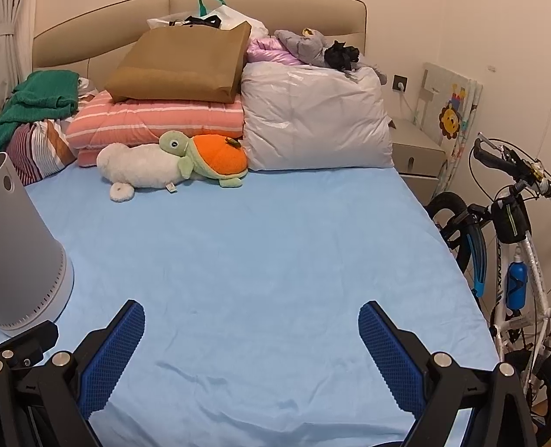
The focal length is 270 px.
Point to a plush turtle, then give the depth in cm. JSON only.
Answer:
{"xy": [204, 159], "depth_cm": 65.7}

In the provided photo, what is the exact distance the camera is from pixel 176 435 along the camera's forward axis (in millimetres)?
261

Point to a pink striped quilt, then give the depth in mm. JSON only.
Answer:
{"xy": [156, 122], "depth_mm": 678}

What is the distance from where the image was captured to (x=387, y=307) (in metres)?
0.455

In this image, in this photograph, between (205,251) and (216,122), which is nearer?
(205,251)

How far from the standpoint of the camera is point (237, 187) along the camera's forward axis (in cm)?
69.7

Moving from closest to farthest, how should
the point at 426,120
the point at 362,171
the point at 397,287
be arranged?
the point at 397,287, the point at 362,171, the point at 426,120

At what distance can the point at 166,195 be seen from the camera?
0.651m

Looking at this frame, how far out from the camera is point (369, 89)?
2.299 feet

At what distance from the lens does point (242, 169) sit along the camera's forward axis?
0.712 metres

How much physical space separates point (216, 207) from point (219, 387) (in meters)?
0.416

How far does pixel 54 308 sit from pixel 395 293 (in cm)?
65.2

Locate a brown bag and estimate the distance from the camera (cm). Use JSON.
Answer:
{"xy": [182, 64], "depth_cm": 64.9}

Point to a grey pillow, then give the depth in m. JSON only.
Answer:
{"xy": [312, 124], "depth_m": 0.695}

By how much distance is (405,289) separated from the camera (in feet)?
1.599

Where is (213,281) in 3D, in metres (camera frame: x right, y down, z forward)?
(-0.111, 0.106, 0.471)

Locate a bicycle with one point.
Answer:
(520, 254)

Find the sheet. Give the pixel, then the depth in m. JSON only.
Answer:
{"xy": [252, 254], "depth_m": 0.530}

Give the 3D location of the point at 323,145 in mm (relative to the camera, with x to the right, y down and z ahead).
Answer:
(136, -220, 723)

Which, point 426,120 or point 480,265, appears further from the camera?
point 426,120

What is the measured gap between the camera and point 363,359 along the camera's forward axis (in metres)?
0.377

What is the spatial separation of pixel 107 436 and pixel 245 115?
79.6 centimetres

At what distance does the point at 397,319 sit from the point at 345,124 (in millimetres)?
533
